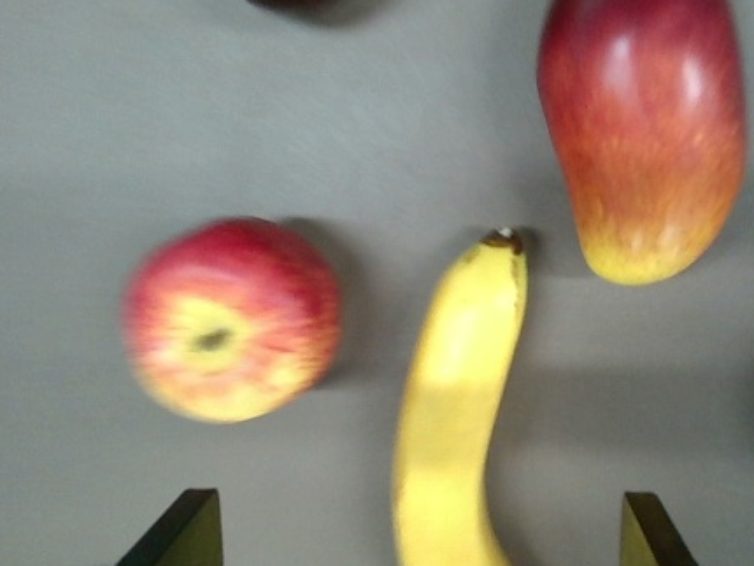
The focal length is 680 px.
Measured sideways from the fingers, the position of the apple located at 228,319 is 7 centimeters left.
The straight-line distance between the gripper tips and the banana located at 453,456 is 9 centimeters.
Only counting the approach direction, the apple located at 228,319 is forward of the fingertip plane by 6 centimeters.
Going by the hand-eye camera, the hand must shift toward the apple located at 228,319 up.
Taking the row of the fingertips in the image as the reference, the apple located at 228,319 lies above it.
